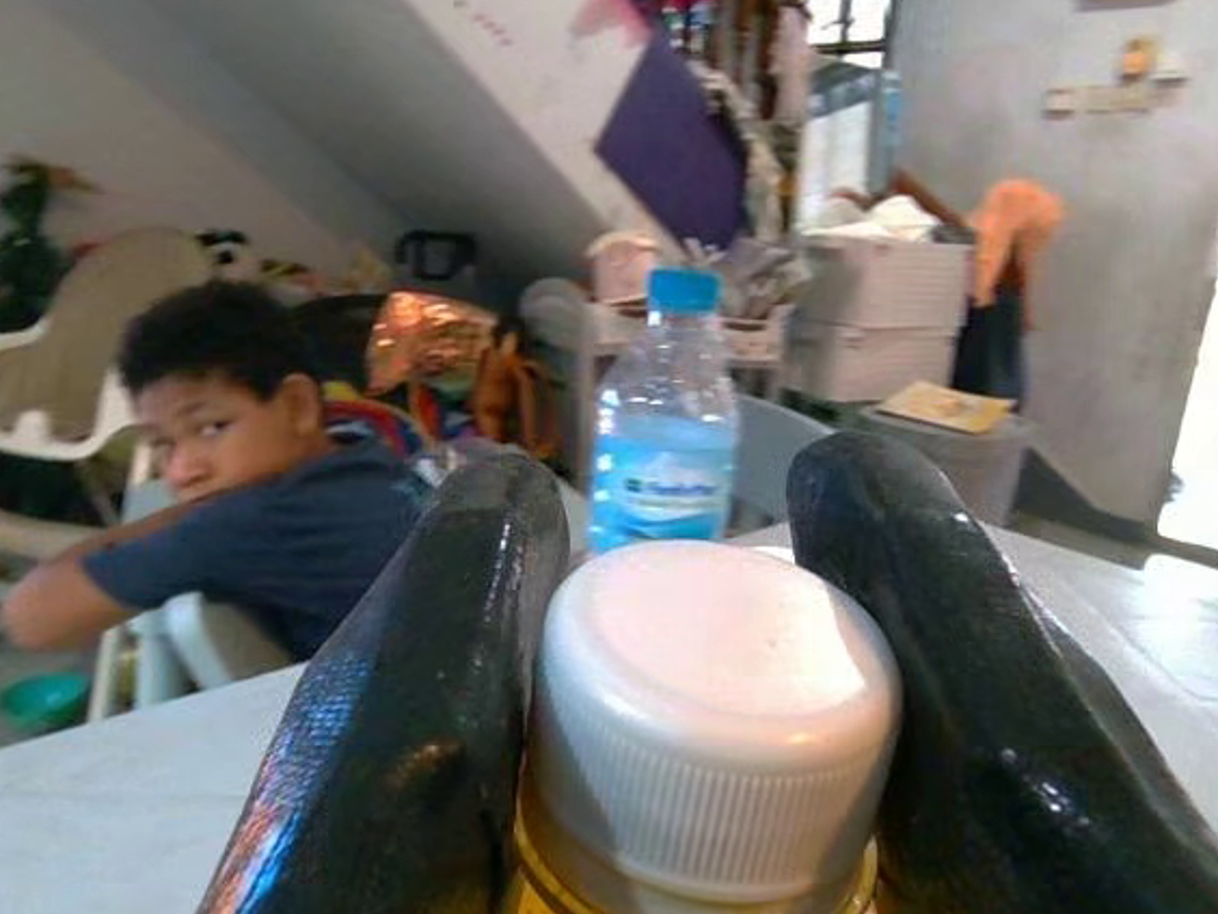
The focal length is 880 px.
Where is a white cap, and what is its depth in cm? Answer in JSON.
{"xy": [711, 727], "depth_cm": 5.9}
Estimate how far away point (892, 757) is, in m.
0.065
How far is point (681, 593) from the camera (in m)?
0.072
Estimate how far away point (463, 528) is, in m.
0.075
